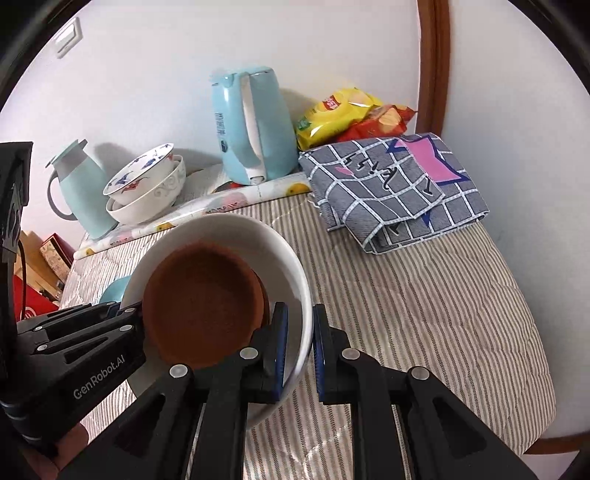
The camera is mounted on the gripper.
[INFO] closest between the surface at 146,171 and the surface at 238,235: The surface at 238,235
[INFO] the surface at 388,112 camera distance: 325 mm
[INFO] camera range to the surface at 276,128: 336 mm
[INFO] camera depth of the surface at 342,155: 318 mm
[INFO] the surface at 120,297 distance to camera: 266 mm
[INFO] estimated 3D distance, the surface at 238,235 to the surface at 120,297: 283 mm
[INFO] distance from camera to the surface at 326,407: 187 mm
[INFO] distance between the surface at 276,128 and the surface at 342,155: 121 mm
